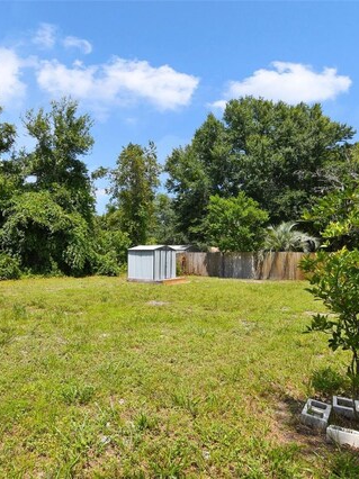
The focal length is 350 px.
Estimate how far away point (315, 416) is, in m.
2.637
